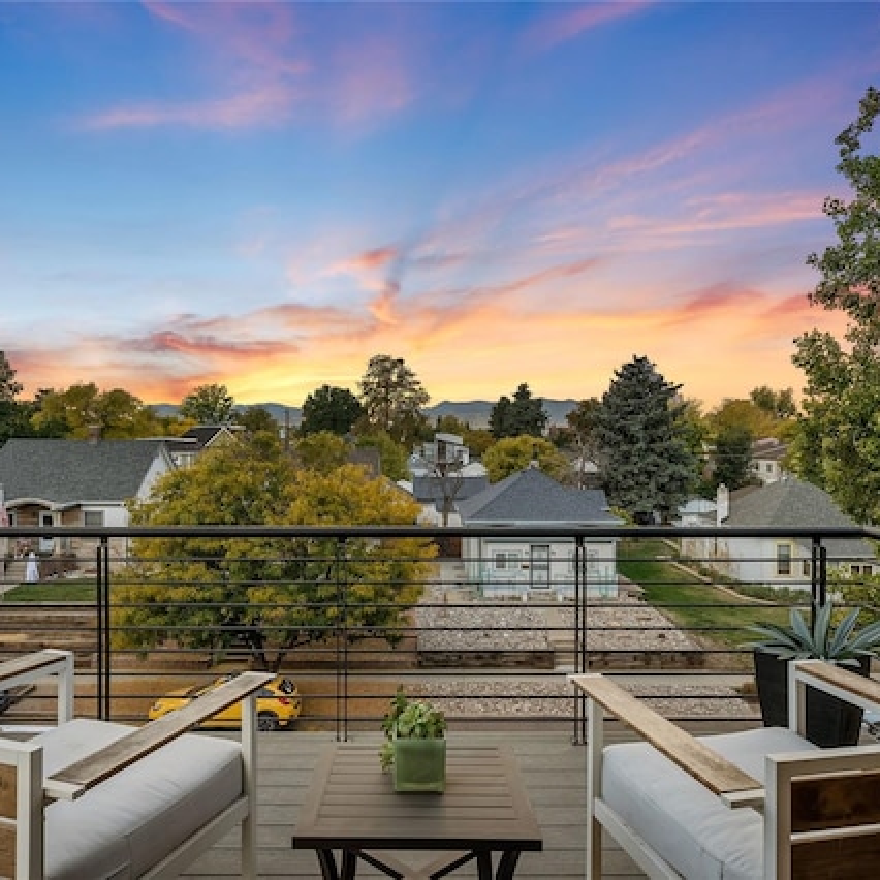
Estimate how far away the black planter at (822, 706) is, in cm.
236.1
